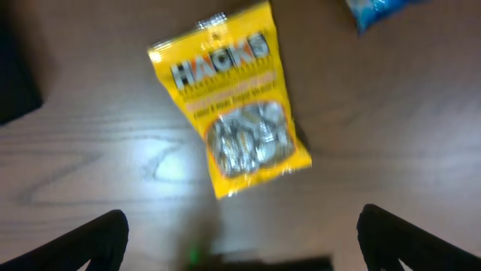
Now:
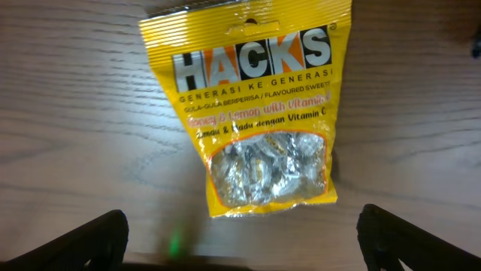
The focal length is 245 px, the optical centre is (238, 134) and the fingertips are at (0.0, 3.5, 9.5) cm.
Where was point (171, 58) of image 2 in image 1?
[170, 68]
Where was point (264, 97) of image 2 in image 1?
[233, 81]
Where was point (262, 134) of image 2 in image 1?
[238, 108]
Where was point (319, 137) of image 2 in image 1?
[278, 105]
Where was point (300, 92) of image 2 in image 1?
[255, 74]
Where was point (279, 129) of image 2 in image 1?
[248, 102]
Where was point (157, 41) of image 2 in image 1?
[159, 58]
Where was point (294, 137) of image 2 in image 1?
[260, 107]
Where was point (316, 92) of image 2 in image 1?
[265, 72]
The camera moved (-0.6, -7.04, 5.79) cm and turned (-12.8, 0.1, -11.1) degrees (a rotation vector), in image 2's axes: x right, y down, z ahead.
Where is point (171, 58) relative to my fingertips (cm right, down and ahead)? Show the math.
Match in image 1: (170, 68)
Lens distortion: small
Without the rotation = (170, 68) rotated by (12.8, -0.1, 11.1) degrees = (184, -9)
Parallax in y = -9 - 58 = -67 px
Pixels from centre = -9 - 134 = -143 px
Depth = (focal length · move down - pixels from centre · move ahead) / parallax = (245 · (-7.04) - (-143) · 5.79) / (-67) = (-1724.8 - (-827.97)) / (-67) = -896.83 / (-67) = 13.4 cm
Right of the camera = (x - centre x) · depth / focal length = (171 - 238) · 13.4 / 245 = -3.7 cm
Down from the camera = (y - centre y) · depth / focal length = (58 - 134) · 13.4 / 245 = -4.2 cm
From the fingertips = (right, down, depth) - fingertips = (-3.7, -4.2, 13.4) - (0.0, 3.5, 9.5) = (-3.7, -7.7, 3.9) cm
Between the fingers? no
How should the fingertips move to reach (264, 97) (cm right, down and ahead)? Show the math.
Match in image 1: (233, 81)
Lens distortion: small
Without the rotation = (233, 81) rotated by (12.8, -0.1, 11.1) degrees = (249, 20)
Parallax in y = 20 - 97 = -77 px
Pixels from centre = 20 - 134 = -114 px
Depth = (focal length · move down - pixels from centre · move ahead) / parallax = (245 · (-7.04) - (-114) · 5.79) / (-77) = (-1724.8 - (-660.06)) / (-77) = -1064.74 / (-77) = 13.8 cm
Right of the camera = (x - centre x) · depth / focal length = (264 - 238) · 13.8 / 245 = 1.5 cm
Down from the camera = (y - centre y) · depth / focal length = (97 - 134) · 13.8 / 245 = -2.1 cm
From the fingertips = (right, down, depth) - fingertips = (1.5, -2.1, 13.8) - (0.0, 3.5, 9.5) = (1.5, -5.6, 4.3) cm
Between the fingers? no
